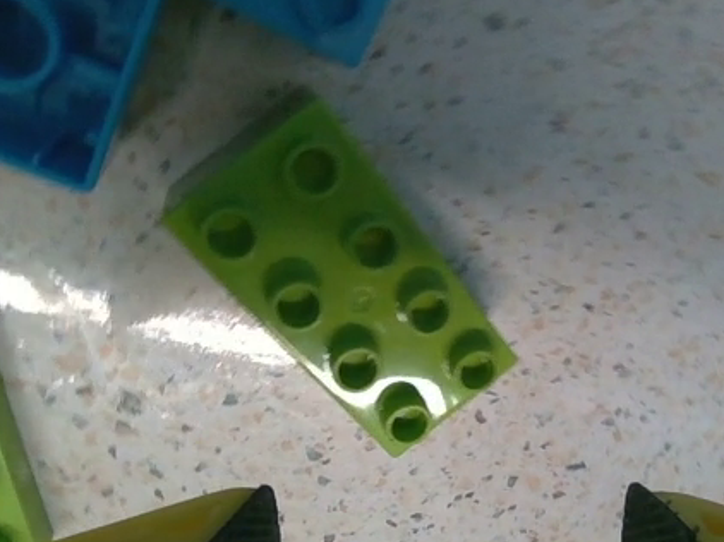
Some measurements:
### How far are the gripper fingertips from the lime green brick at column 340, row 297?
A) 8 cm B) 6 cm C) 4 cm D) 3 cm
C

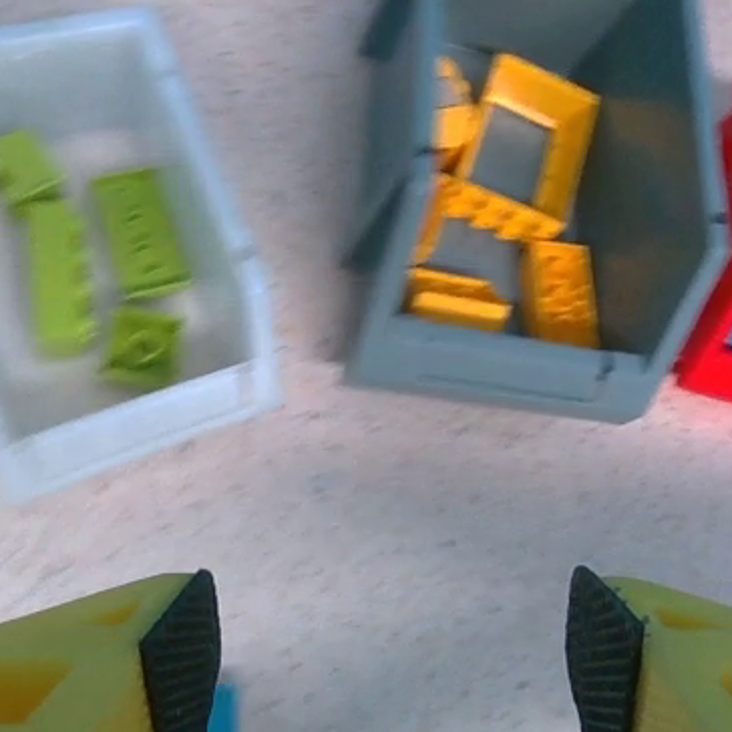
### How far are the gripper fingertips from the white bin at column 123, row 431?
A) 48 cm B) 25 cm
B

